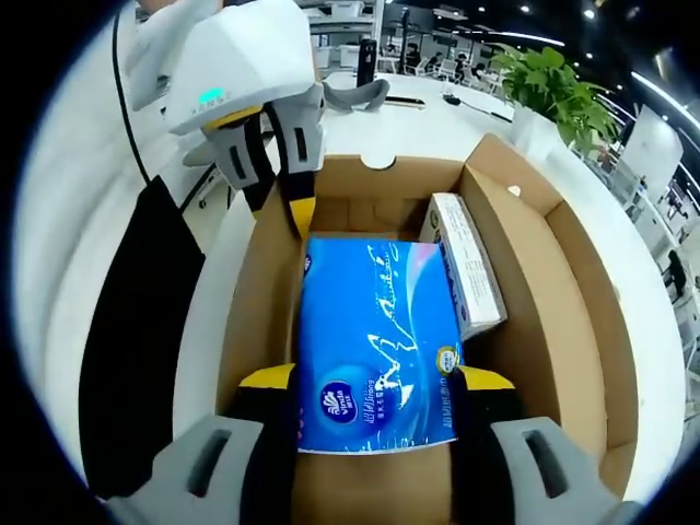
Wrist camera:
3D dist the white carton at (465, 263) to the white table at (438, 120): 53.6 cm.
deeper of the white table at (438, 120) and the white carton at (465, 263): The white table.
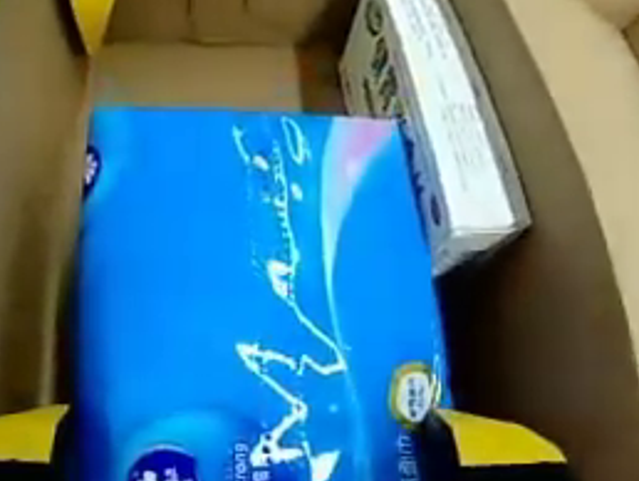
3D dist the soft blue tissue pack at (248, 350) to pixel (501, 239): 7.8 cm.
deeper of pixel (246, 13) and pixel (501, 239): Pixel (246, 13).
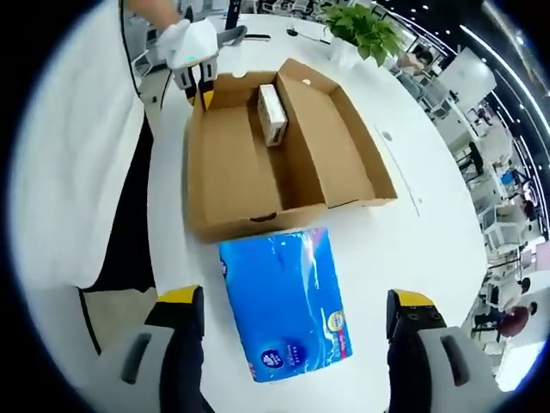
3D dist the blue tissue pack at (288, 303) to the shoe box at (258, 163): 24.0 cm.
deeper of the shoe box at (258, 163) and the white table at (430, 241): The white table.
